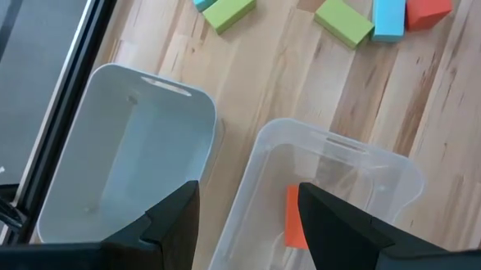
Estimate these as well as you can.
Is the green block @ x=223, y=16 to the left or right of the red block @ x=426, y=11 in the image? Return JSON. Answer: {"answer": "left"}
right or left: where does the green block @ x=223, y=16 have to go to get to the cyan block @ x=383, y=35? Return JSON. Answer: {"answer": "right"}
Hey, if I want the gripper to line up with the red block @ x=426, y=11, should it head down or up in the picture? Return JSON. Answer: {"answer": "up"}
